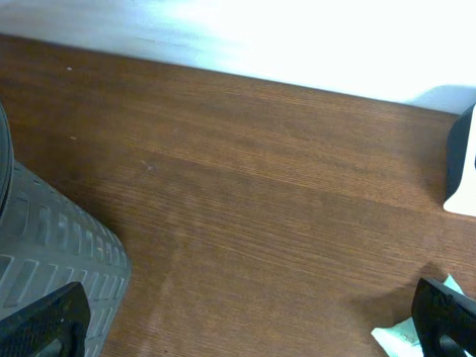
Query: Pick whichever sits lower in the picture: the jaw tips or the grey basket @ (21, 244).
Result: the jaw tips
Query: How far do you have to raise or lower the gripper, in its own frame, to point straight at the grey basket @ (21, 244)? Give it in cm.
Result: down by 4.0 cm
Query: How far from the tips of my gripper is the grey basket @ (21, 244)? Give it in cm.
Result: approximately 15.8 cm
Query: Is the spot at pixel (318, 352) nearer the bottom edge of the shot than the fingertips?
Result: yes
